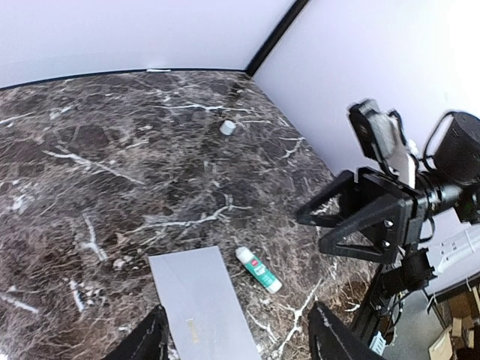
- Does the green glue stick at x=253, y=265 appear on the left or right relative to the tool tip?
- To center on the green glue stick at x=253, y=265, the arm must translate right.
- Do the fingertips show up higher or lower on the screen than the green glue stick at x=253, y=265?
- In the photo, the fingertips appear lower than the green glue stick at x=253, y=265.
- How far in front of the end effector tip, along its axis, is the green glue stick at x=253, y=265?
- Along the gripper's pointing direction, the green glue stick at x=253, y=265 lies ahead of the fingertips by 23 cm.
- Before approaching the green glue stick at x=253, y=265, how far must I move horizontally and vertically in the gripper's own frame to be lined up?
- Aligning the claw with the green glue stick at x=253, y=265 in gripper coordinates takes 3 cm to the right and 18 cm down.
